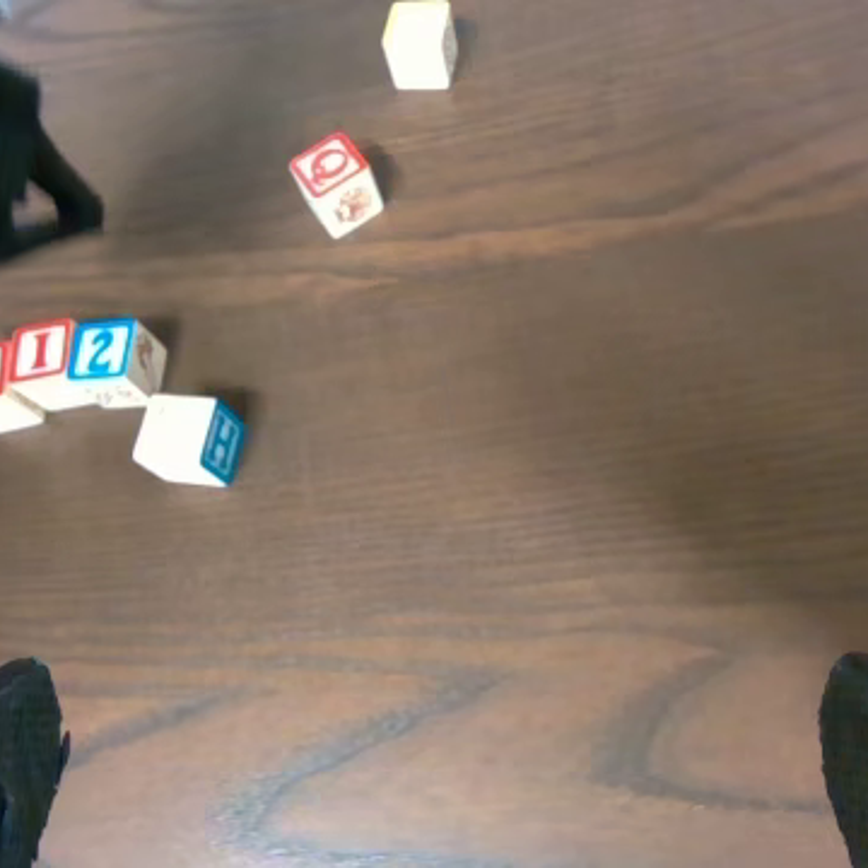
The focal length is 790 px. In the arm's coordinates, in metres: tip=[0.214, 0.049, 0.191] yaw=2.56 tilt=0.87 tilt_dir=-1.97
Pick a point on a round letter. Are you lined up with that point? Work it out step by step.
Round letter: pixel (336, 184)
Spot straight below the gripper: (546, 762)
Offset right in the image ≈ -0.081 m
Offset up in the image ≈ 0.241 m
Image right, in the arm's axes = (cos(yaw), sin(yaw)) = (cos(2.56), sin(2.56)) = (-0.836, 0.549)
Image up, in the arm's axes = (-sin(yaw), cos(yaw)) = (-0.549, -0.836)
Move = offset right × image right + offset up × image up = -0.081 × (-0.836, 0.549) + 0.241 × (-0.549, -0.836) = (-0.065, -0.246) m
New position = tip + move = (0.214, 0.049) + (-0.065, -0.246) = (0.149, -0.197) m
Length of the move = √((-0.065)² + (-0.246)²) = 0.254 m
Lined up (within 0.02 m)? 0.254 ≥ 0.02, so no
